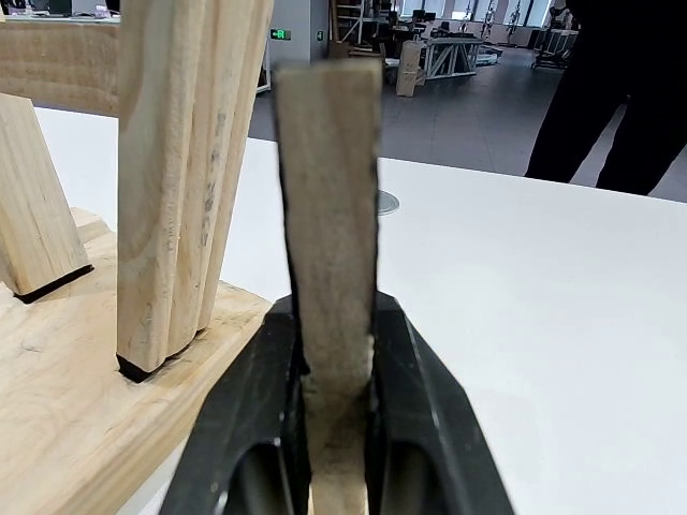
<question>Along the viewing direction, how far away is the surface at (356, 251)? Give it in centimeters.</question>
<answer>5.5 centimeters</answer>
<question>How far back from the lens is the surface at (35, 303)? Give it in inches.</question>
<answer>6.3 inches</answer>
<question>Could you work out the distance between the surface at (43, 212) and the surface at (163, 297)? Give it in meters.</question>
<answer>0.105 meters</answer>
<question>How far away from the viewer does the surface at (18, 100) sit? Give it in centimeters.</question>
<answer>14.2 centimeters</answer>
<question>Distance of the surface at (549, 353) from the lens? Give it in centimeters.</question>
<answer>17.9 centimeters</answer>
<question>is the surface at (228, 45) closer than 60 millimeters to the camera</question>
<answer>no</answer>
